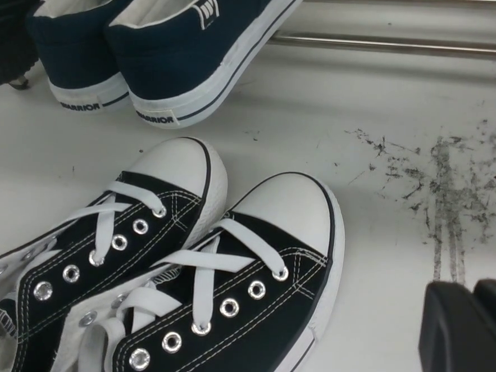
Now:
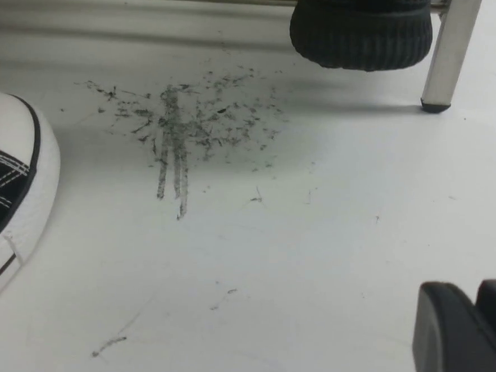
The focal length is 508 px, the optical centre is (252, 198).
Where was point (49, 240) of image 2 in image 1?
[335, 316]
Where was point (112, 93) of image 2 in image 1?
[381, 146]
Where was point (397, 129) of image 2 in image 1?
out of view
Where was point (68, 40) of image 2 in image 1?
[335, 75]
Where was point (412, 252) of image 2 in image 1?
out of view
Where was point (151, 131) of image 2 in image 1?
[423, 198]
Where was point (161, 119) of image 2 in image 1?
[432, 182]
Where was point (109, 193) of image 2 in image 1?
[386, 271]
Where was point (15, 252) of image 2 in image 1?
[314, 336]
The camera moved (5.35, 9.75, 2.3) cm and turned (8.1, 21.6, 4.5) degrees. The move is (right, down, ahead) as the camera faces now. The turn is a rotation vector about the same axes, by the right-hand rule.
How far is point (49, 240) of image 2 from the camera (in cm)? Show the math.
Match in image 1: (335, 316)
Lens distortion: small
With the camera's turn undone = (335, 316) rotated by (-8.1, -21.6, -4.5) degrees = (153, 397)
Disparity in y = 397 - 240 = 157 px
Pixels from centre = 397 - 198 = 199 px
Depth = (focal length · move down - pixels from centre · move ahead) / disparity = (508 · 9.75 - 199 · 2.3) / 157 = (4953 - 457.7) / 157 = 4495.3 / 157 = 28.6 cm
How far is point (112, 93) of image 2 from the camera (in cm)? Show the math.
Match in image 1: (381, 146)
Lens distortion: small
With the camera's turn undone = (381, 146) rotated by (-8.1, -21.6, -4.5) degrees = (185, 217)
Disparity in y = 217 - 93 = 124 px
Pixels from centre = 217 - 198 = 19 px
Depth = (focal length · move down - pixels from centre · move ahead) / disparity = (508 · 9.75 - 19 · 2.3) / 124 = (4953 - 43.7) / 124 = 4909.3 / 124 = 39.6 cm
